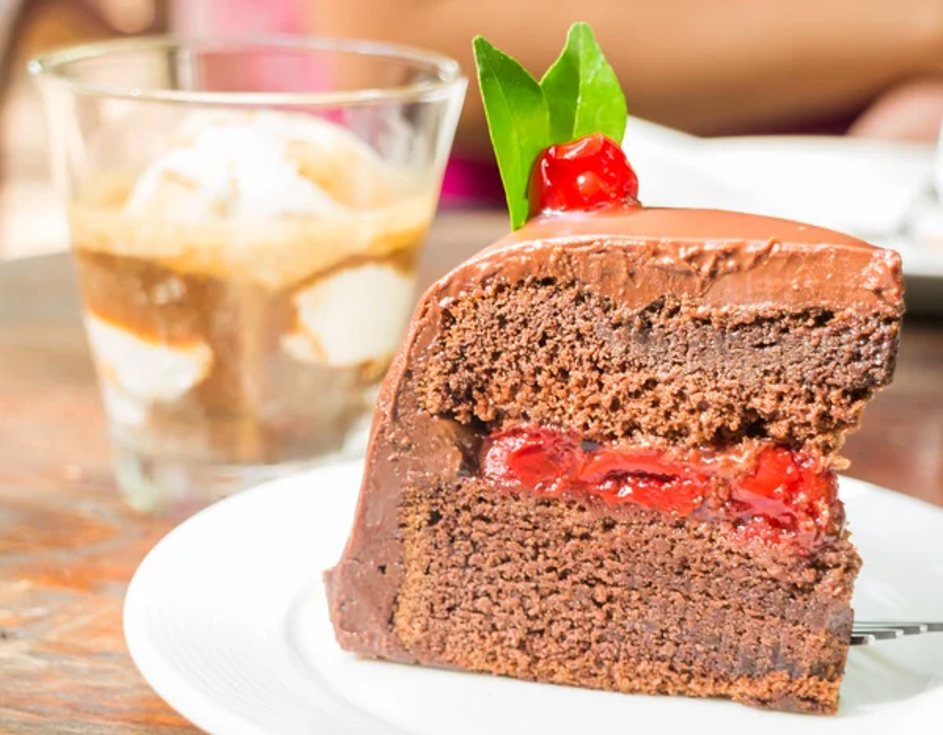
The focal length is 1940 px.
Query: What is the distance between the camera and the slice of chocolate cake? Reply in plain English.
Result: About 31.9 cm.
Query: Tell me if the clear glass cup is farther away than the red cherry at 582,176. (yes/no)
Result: yes
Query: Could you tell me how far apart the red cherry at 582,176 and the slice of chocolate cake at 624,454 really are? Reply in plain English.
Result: It's about 4.7 cm.
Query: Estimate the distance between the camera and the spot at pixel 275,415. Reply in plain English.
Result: About 41.3 cm from the camera.
